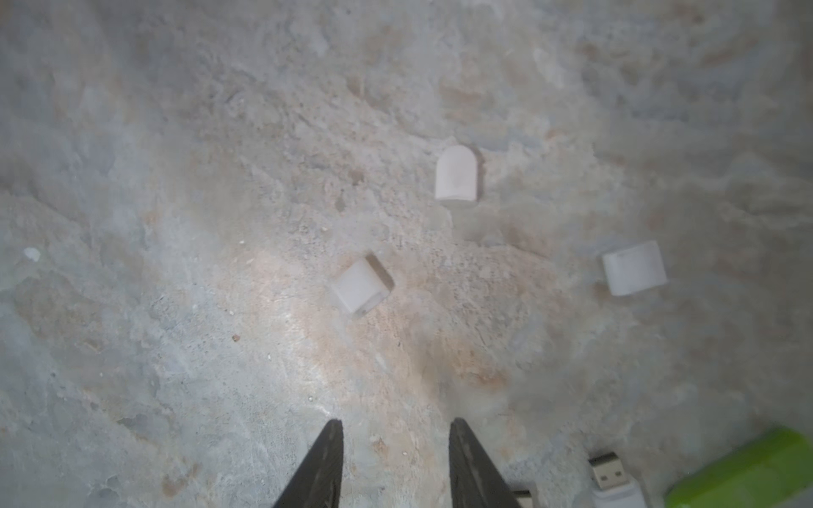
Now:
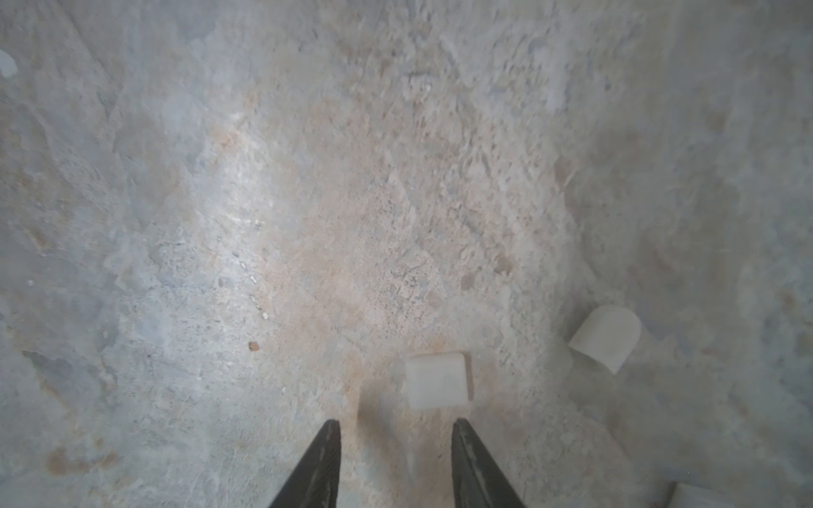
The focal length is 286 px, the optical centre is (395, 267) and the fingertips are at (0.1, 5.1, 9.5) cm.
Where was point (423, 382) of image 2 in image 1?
[351, 295]
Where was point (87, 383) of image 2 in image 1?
[158, 422]
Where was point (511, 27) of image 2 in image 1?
[267, 25]
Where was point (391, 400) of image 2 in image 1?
[340, 322]
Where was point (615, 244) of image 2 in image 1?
[424, 107]
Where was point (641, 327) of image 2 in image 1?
[474, 152]
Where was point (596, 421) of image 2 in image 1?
[499, 245]
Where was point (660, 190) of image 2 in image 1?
[430, 47]
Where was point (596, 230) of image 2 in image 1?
[404, 108]
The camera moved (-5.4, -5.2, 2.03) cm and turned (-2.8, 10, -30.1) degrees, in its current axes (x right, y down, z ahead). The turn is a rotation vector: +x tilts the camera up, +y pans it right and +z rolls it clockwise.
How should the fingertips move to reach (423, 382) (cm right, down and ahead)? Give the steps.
In image 1: (351, 295)
Lens distortion: small
Corrected for the turn = (351, 295) rotated by (2.8, -10, 30.1) degrees = (295, 242)
Disparity in y = 242 - 382 = -140 px
Pixels from centre = 242 - 267 = -25 px
Depth = (focal length * move down - pixels from centre * move ahead) / disparity = (286 * (-5.2) - (-25) * 2.03) / (-140) = (-1487.2 - (-50.75)) / (-140) = -1436.45 / (-140) = 10.3 cm
Right of the camera ≈ 1.0 cm
Down from the camera ≈ 3.8 cm
From the fingertips = (right, down, depth) - fingertips = (1.0, 3.8, 10.3) - (0.1, 5.1, 9.5) = (0.9, -1.3, 0.8) cm
Would the fingertips close on that exact spot? maybe
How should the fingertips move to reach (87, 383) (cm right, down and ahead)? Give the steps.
In image 1: (158, 422)
Lens distortion: small
Corrected for the turn = (158, 422) rotated by (2.8, -10, 30.1) degrees = (9, 256)
Disparity in y = 256 - 383 = -127 px
Pixels from centre = 256 - 267 = -11 px
Depth = (focal length * move down - pixels from centre * move ahead) / disparity = (286 * (-5.2) - (-11) * 2.03) / (-127) = (-1487.2 - (-22.33)) / (-127) = -1464.87 / (-127) = 11.5 cm
Right of the camera ≈ -12.5 cm
Down from the camera ≈ 4.4 cm
From the fingertips = (right, down, depth) - fingertips = (-12.5, 4.4, 11.5) - (0.1, 5.1, 9.5) = (-12.6, -0.7, 2.0) cm
Would the fingertips close on that exact spot? no
